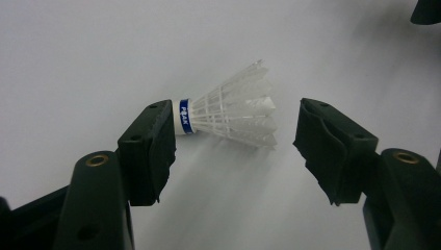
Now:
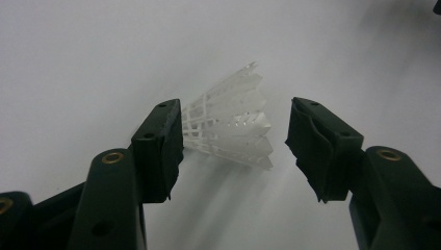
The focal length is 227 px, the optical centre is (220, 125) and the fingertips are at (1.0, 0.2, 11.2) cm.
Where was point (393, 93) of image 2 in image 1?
[384, 92]
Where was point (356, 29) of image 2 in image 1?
[350, 38]
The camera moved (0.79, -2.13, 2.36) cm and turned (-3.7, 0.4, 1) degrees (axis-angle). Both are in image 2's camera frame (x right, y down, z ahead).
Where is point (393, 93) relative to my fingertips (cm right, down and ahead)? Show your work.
Same point in image 1: (384, 92)
Lens distortion: small
Corrected for the turn = (384, 92) rotated by (3.7, -0.4, -1) degrees = (383, 74)
Disparity in y = 74 − 93 = -19 px
Pixels from centre = 74 − 125 = -51 px
Depth = (focal length × move down − pixels from centre × move ahead) / disparity = (227 × (-2.13) − (-51) × 2.36) / (-19) = (-483.51 − (-120.36)) / (-19) = -363.15 / (-19) = 19.1 cm
Right of the camera ≈ 14.8 cm
Down from the camera ≈ -2.7 cm
From the fingertips = (right, down, depth) − fingertips = (14.8, -2.7, 19.1) − (1.0, 0.2, 11.2) = (13.8, -2.9, 7.9) cm
Between the fingers? no
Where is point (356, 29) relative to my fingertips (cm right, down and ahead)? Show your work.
Same point in image 1: (350, 38)
Lens distortion: small, but the parallax is too slight for a reliable depth
Estimated depth ≈ 21.5 cm
Right of the camera ≈ 13.0 cm
Down from the camera ≈ -9.2 cm
From the fingertips = (right, down, depth) − fingertips = (13.0, -9.2, 21.5) − (1.0, 0.2, 11.2) = (12.0, -9.4, 10.3) cm
Between the fingers? no
